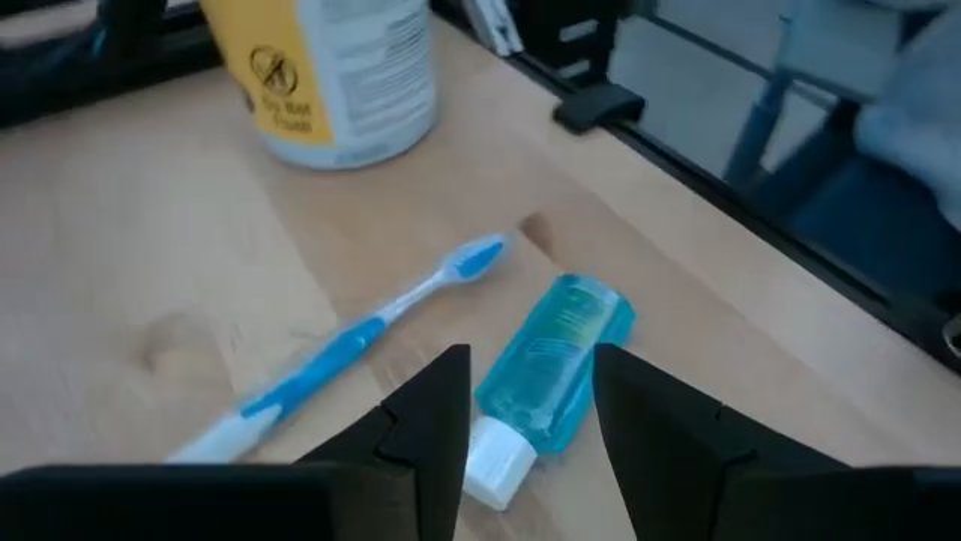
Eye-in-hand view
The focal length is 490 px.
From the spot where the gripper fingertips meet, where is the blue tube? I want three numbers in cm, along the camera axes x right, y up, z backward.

(1.3, -1.1, -5.8)

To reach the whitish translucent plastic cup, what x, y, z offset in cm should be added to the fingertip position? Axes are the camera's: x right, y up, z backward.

(-8.5, 11.1, -11.5)

